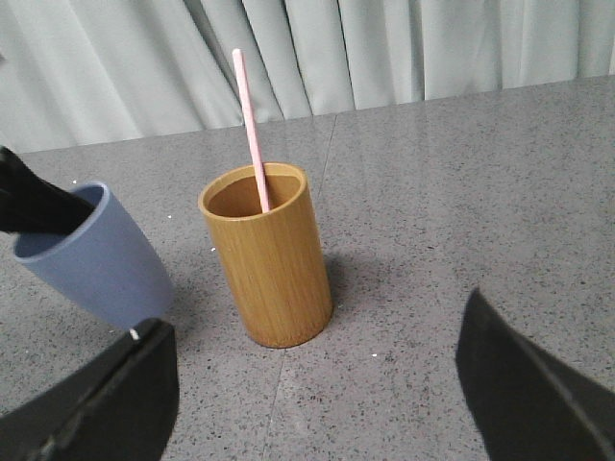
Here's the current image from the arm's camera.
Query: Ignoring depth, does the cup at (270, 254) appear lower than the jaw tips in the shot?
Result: No.
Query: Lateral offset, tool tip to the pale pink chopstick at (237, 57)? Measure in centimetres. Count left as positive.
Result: +5.6
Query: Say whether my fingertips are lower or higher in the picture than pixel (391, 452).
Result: Higher.
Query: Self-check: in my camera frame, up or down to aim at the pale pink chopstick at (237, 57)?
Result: up
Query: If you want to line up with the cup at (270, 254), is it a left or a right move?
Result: left
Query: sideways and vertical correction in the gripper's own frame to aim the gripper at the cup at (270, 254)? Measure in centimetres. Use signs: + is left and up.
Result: (+2.8, -6.8)
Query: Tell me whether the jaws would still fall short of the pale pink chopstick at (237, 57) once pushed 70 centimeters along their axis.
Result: No.
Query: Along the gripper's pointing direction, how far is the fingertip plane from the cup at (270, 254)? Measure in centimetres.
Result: 20.4
